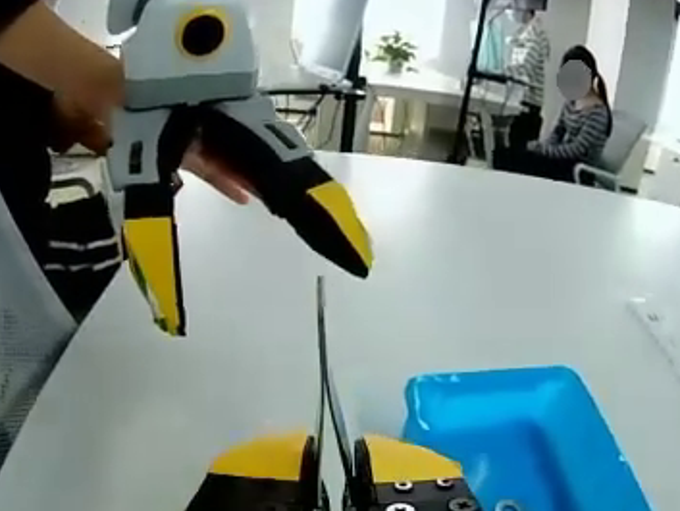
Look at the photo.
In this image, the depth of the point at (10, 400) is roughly 215mm.
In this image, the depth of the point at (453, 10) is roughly 3552mm.
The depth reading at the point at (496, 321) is 359mm.
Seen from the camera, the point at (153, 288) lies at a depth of 142mm.
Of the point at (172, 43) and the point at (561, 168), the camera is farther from the point at (561, 168).
